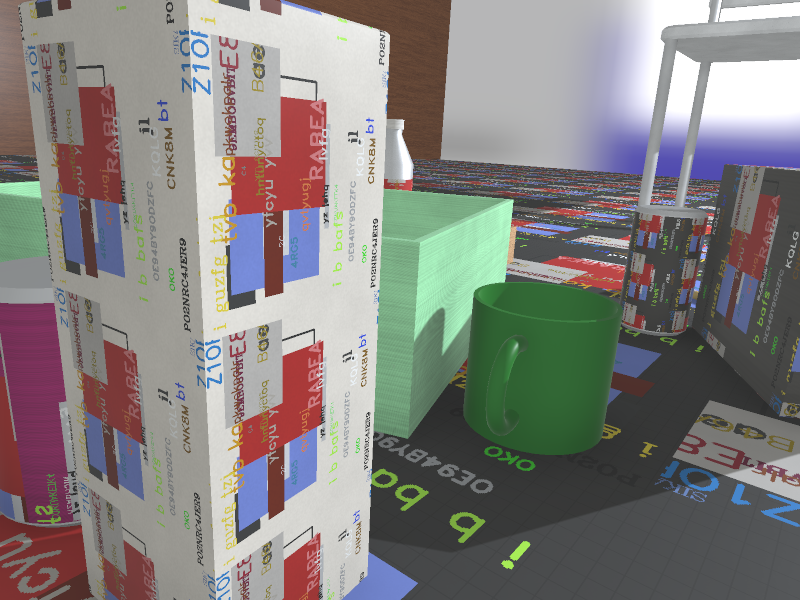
From the lens, the can @ (x=662, y=268) is about 0.54 m away.
In terms of distance to the camera, between the mug @ (x=544, y=368) and the box @ (x=214, y=286) the larger belongs to the mug.
The z-distance from the camera to pixel (x=196, y=459) is 0.15 m.
